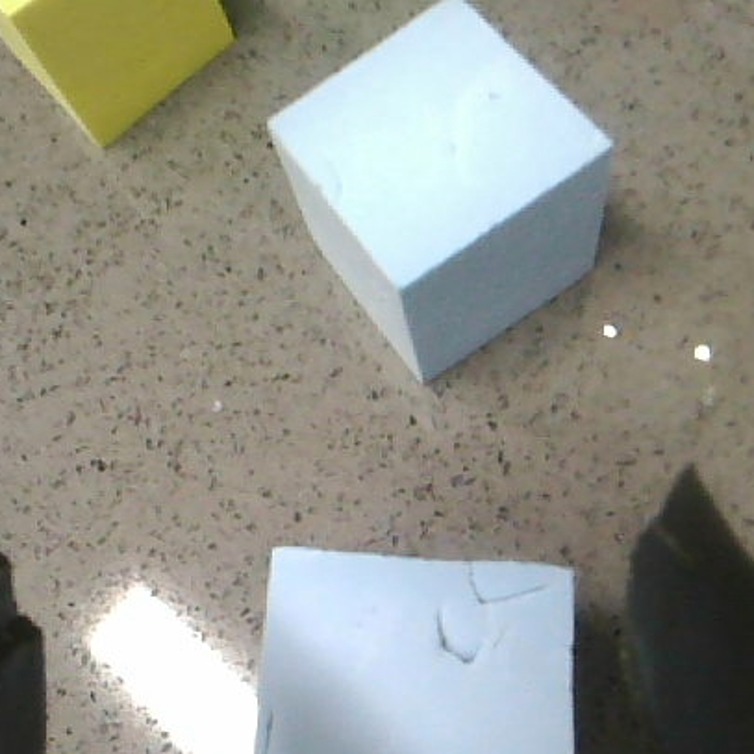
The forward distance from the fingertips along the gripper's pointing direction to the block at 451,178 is 11.5 cm.
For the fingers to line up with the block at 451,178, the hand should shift 2.9 cm to the right.
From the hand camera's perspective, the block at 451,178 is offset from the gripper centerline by 3.6 cm up.
